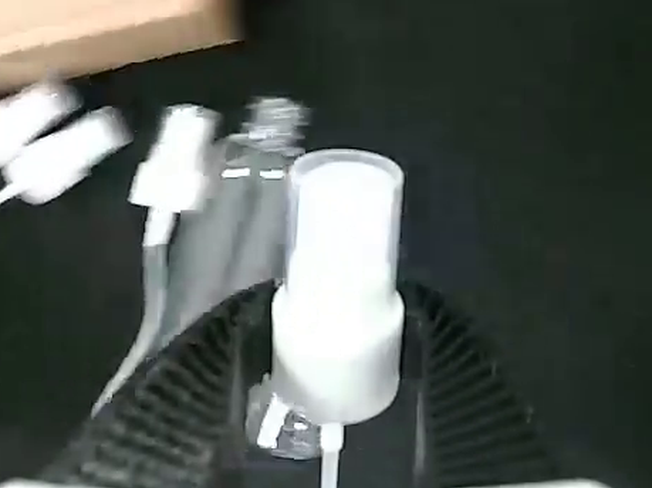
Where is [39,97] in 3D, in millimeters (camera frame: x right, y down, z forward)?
(-120, -62, 273)

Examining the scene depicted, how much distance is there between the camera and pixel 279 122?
0.248 metres

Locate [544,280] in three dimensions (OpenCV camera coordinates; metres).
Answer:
(0.091, 0.015, 0.265)

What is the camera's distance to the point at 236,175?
0.825 ft

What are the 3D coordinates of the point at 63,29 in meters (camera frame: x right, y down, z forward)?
(-0.089, -0.073, 0.220)

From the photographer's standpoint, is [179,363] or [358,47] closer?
[179,363]

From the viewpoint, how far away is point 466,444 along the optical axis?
0.092 metres

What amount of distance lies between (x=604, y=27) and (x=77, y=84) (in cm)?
22.0

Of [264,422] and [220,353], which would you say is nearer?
[220,353]

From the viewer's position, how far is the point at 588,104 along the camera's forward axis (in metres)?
0.254

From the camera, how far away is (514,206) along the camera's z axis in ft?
0.863

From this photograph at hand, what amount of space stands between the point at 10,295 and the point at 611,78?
27.3 centimetres

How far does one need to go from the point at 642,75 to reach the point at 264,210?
0.160 meters

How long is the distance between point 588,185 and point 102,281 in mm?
211

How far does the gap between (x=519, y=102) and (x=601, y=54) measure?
0.037m

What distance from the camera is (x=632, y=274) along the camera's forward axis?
26.1 centimetres

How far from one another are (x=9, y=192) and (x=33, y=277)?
0.127ft

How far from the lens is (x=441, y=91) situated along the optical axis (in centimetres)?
26.1

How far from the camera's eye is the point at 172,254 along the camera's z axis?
10.92 inches

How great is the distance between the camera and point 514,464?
0.283ft
